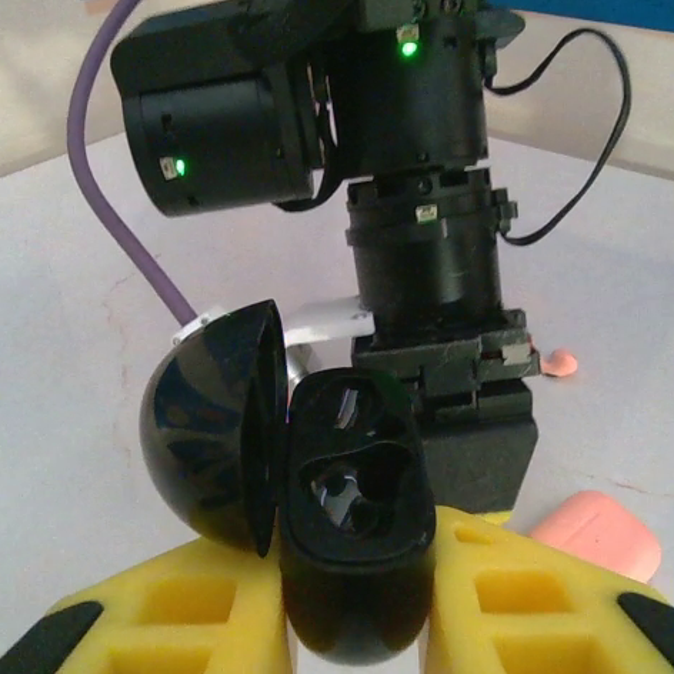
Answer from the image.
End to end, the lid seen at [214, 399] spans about 3.0 cm.
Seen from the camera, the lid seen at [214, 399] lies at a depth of 7.0 cm.
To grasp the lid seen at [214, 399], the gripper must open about 2.0 cm.
